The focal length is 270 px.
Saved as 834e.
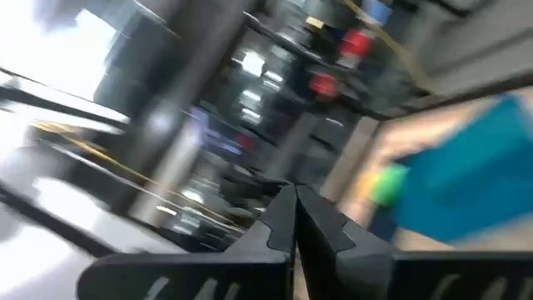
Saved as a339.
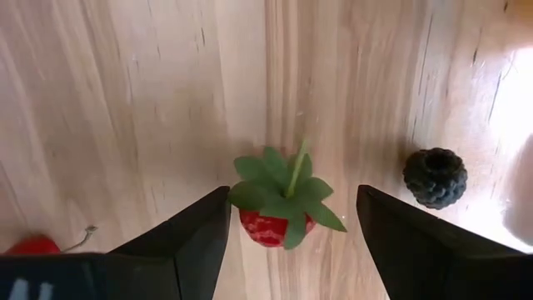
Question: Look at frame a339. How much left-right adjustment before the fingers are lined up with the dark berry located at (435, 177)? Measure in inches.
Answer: 2.1 in right.

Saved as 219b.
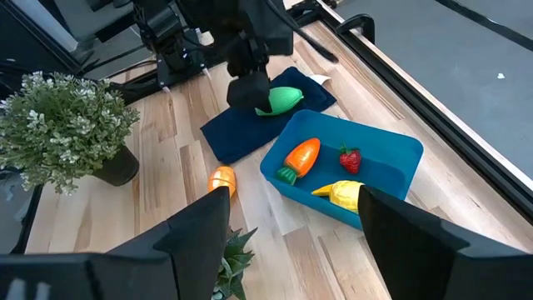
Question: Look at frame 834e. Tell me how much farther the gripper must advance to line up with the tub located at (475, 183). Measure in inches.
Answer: Around 9.4 in.

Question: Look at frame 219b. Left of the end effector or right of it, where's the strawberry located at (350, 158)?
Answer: Right.

